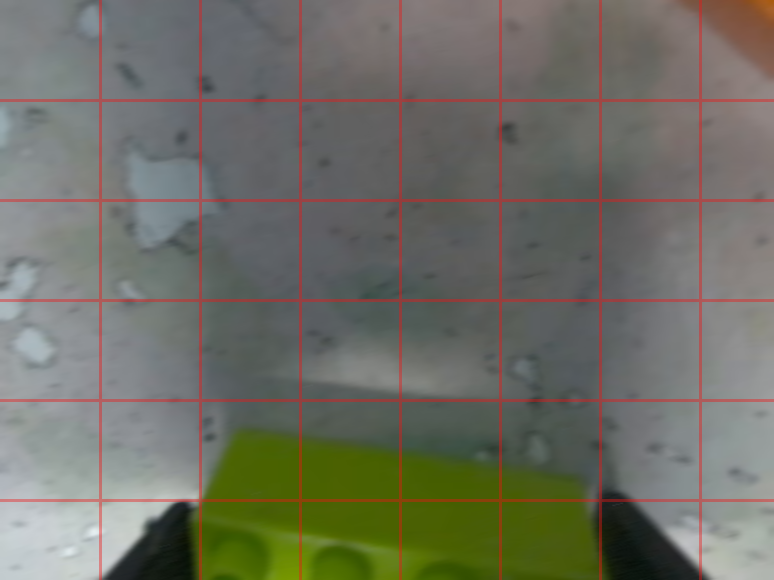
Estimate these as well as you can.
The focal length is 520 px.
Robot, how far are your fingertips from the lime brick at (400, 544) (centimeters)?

1.7

